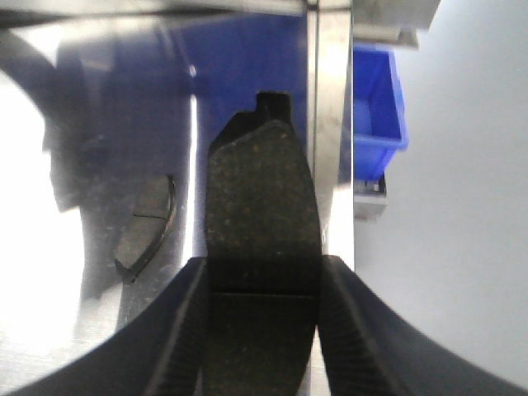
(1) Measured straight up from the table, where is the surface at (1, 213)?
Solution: 0 millimeters
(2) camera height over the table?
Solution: 327 millimeters
